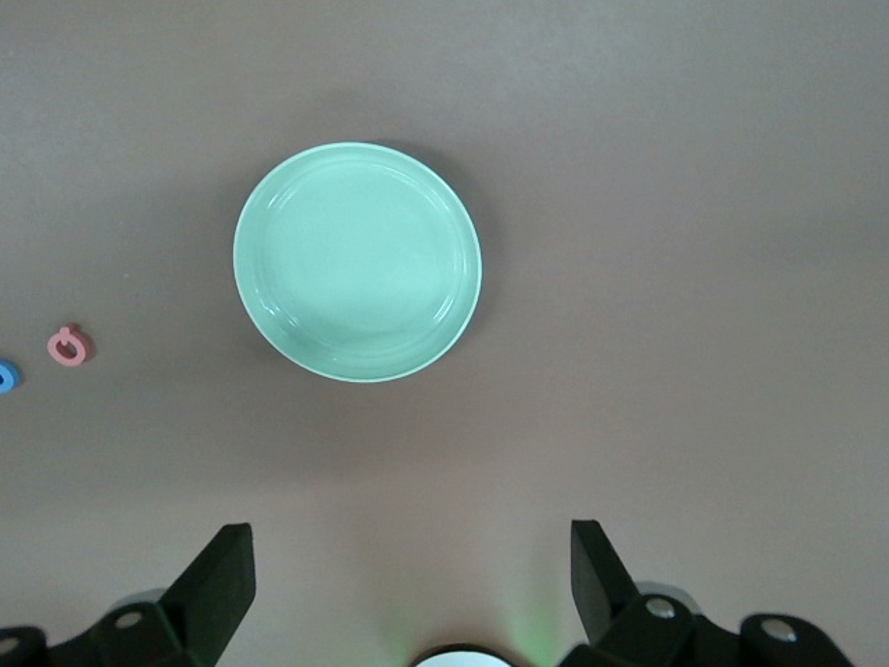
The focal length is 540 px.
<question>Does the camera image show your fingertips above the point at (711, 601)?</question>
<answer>yes</answer>
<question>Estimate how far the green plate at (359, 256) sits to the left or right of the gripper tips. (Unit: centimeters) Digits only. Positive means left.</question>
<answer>+6.0</answer>
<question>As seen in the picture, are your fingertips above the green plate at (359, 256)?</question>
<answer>no</answer>
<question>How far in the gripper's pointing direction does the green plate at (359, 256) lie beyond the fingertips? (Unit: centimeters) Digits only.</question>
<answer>29.6</answer>
